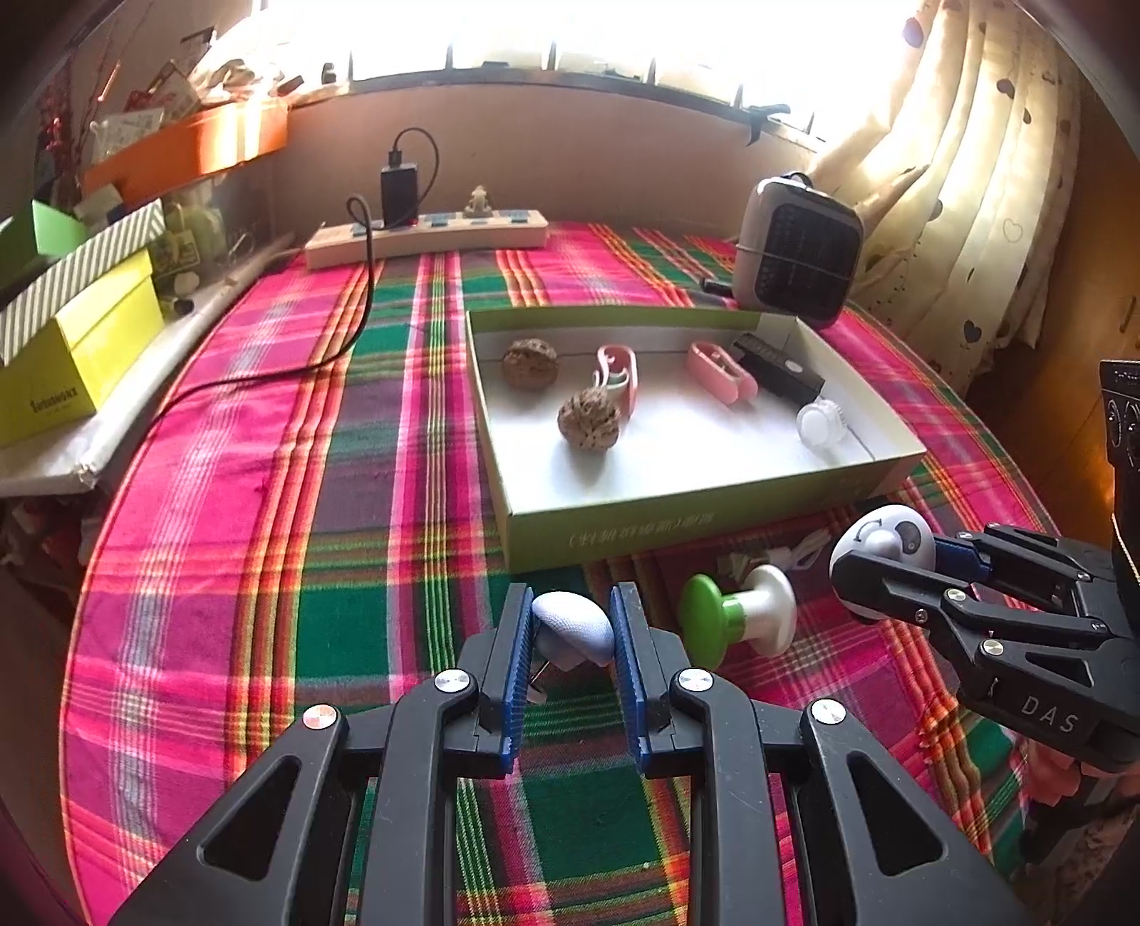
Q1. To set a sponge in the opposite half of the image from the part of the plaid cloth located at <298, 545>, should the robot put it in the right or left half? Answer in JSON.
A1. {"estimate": "right"}

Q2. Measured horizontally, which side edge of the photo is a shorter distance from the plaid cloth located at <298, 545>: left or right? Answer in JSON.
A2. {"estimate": "left"}

